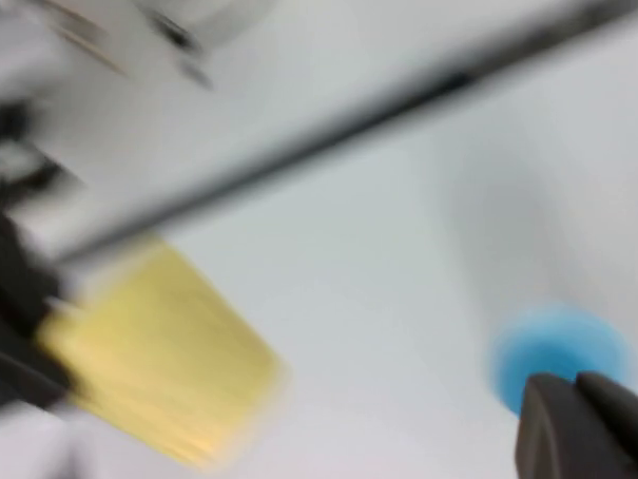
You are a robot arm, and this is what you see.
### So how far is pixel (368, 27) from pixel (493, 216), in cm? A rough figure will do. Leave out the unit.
25

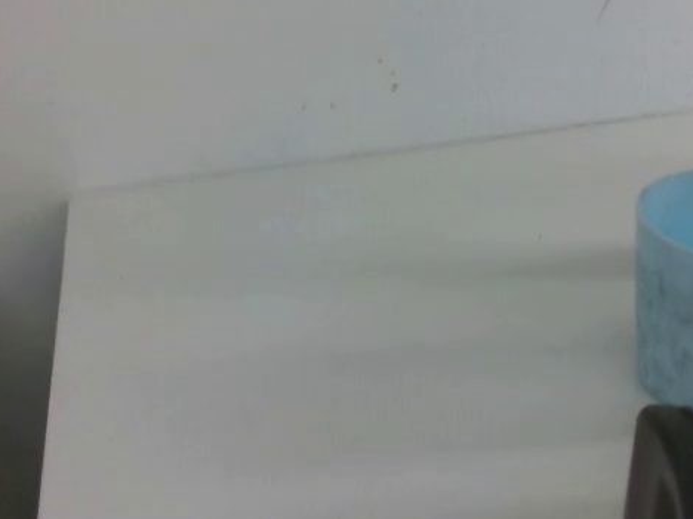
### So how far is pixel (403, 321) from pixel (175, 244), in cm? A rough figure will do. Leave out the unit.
16

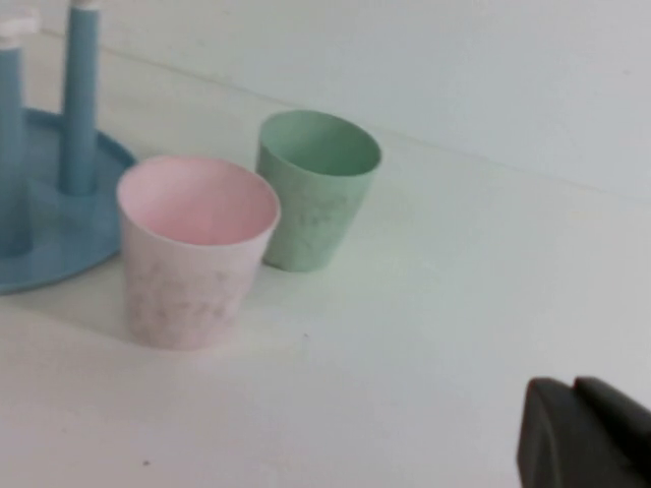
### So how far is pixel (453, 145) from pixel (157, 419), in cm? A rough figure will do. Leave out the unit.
43

